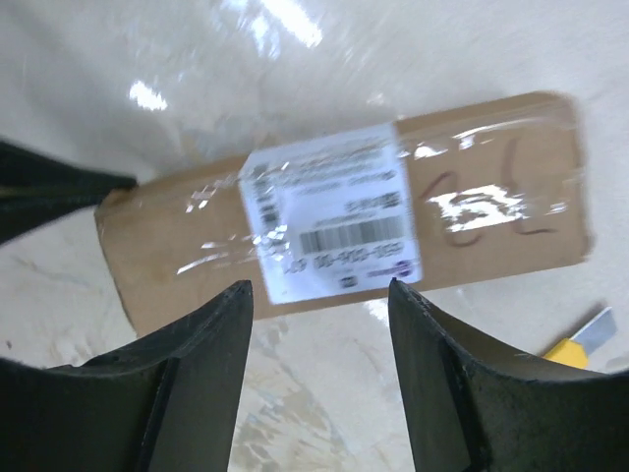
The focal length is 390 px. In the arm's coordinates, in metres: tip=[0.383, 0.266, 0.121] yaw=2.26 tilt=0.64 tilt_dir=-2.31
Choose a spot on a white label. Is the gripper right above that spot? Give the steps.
White label: at (328, 206)
Spot straight below the gripper: (327, 259)
Error right in the image ≈ 0.000 m
Error up in the image ≈ 0.026 m
Image right, in the arm's axes = (cos(yaw), sin(yaw)) = (cos(2.26), sin(2.26)) = (-0.636, 0.772)
Image up, in the arm's axes = (-sin(yaw), cos(yaw)) = (-0.772, -0.636)
Move = error right × image right + error up × image up = 0.000 × (-0.636, 0.772) + 0.026 × (-0.772, -0.636) = (-0.020, -0.017) m
Goal = tip + move = (0.383, 0.266) + (-0.020, -0.017) = (0.363, 0.249) m
Distance to move = √((-0.020)² + (-0.017)²) = 0.026 m
Lined up (within 0.02 m)? 0.026 ≥ 0.02, so no
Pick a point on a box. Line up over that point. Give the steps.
Box: at (494, 167)
Spot straight below the gripper: (327, 259)
Error right in the image ≈ 0.073 m
Error up in the image ≈ 0.045 m
Image right, in the arm's axes = (cos(yaw), sin(yaw)) = (cos(2.26), sin(2.26)) = (-0.636, 0.772)
Image up, in the arm's axes = (-sin(yaw), cos(yaw)) = (-0.772, -0.636)
Move = error right × image right + error up × image up = 0.073 × (-0.636, 0.772) + 0.045 × (-0.772, -0.636) = (-0.081, 0.028) m
Goal = tip + move = (0.383, 0.266) + (-0.081, 0.028) = (0.302, 0.294) m
Distance to move = √((-0.081)² + 0.028²) = 0.086 m
Lined up before the move (within 0.02 m)? 0.086 ≥ 0.02, so no
